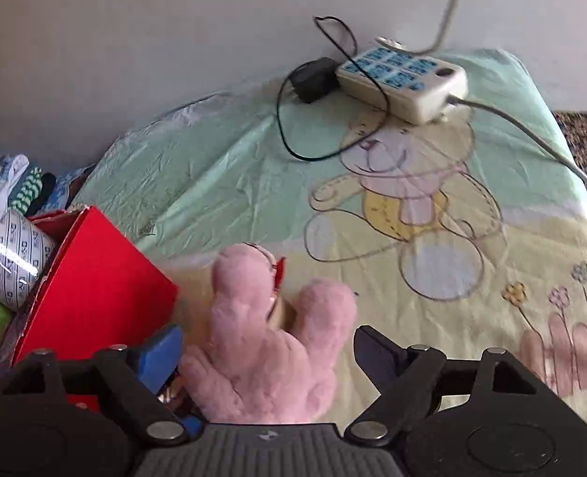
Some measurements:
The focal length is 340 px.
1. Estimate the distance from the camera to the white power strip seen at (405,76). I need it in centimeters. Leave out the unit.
34.7
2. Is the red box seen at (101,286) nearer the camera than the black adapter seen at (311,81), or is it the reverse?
red box
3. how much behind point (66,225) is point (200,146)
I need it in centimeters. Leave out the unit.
23.0
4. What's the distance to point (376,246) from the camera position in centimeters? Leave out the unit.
27.2
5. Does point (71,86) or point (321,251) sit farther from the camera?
point (71,86)
